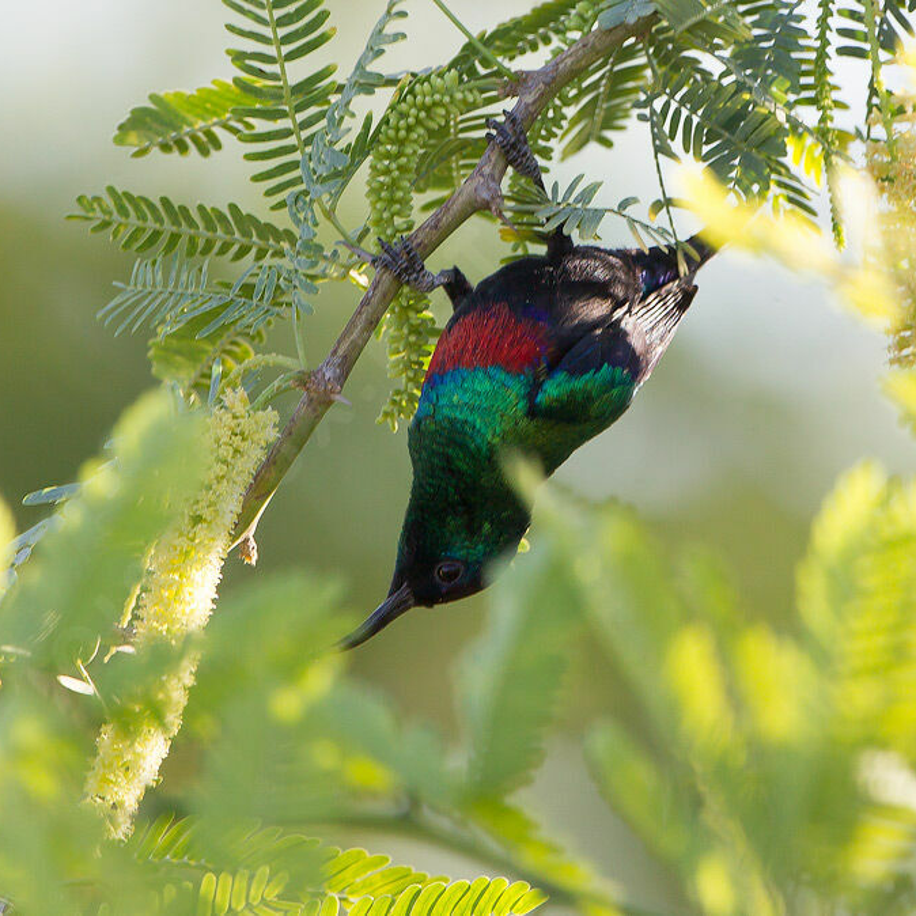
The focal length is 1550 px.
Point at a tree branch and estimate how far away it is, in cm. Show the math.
Position in the image: (427, 243)
Edges: (234, 527), (643, 18)
Size in pixels = √((643 - 234)² + (527 - 18)²) = 653 px
True size ≈ 13.0 cm
Depth = focal length × true size / size in pixels = 1550 × 13.0 / 653 = 30.9 cm
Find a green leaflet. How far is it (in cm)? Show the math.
Position in the image: (180, 227)
Edges: (68, 216), (294, 243)
Size in pixels = √((294 - 68)² + (243 - 216)²) = 228 px
True size ≈ 4.7 cm
Depth = focal length × true size / size in pixels = 1550 × 4.7 / 228 = 32.0 cm
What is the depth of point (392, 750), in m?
0.166
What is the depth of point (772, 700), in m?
0.158
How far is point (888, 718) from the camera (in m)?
0.155
